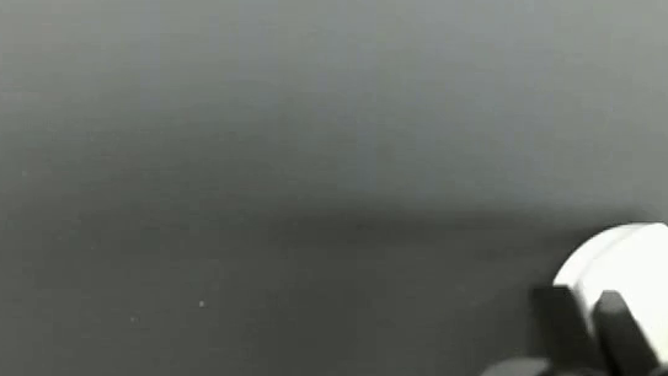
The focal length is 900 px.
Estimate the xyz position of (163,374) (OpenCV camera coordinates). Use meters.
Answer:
(-0.059, 0.065, 0.318)

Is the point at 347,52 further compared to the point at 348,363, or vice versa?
the point at 348,363

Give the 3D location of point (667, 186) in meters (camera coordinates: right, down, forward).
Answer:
(0.124, -0.001, 0.326)

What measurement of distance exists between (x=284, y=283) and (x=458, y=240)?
0.063 meters

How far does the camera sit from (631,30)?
0.310 meters

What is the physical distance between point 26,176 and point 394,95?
0.121 metres

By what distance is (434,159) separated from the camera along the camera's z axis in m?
0.312

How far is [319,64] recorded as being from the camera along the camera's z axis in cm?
30.0

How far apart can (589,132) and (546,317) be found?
17.9 centimetres

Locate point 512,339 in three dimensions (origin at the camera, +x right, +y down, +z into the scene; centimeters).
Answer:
(6.7, 5.7, 33.2)

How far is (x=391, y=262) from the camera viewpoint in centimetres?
31.9

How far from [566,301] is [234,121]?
6.62 inches

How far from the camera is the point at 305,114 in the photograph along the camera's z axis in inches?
11.95

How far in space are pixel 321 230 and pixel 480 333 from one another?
0.072 meters

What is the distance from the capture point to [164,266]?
310 mm

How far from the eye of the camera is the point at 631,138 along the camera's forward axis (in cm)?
31.9

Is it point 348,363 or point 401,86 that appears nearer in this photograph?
point 401,86

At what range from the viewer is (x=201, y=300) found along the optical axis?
12.35 inches

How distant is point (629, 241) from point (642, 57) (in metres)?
0.066

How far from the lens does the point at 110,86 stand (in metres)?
0.295
